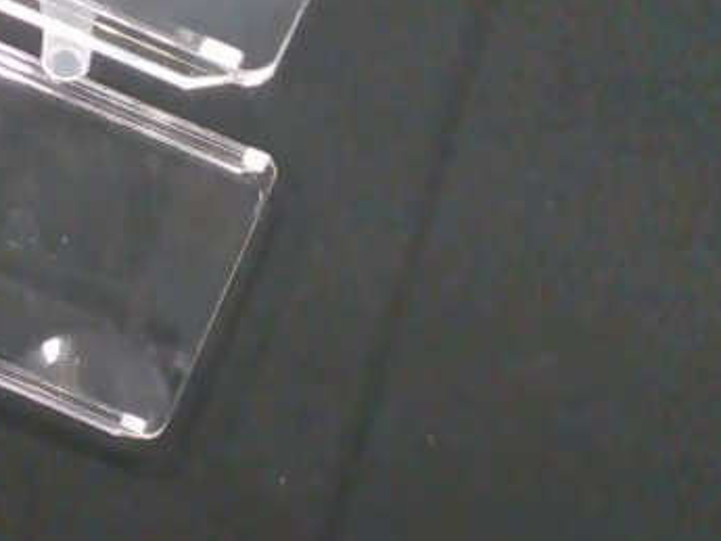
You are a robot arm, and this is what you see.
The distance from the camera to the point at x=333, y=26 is 0.420 m.
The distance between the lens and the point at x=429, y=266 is 0.396 m.
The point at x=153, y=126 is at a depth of 0.392 m.
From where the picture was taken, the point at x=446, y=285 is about 0.395 m away.
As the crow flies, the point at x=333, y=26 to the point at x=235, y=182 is 0.067 m.
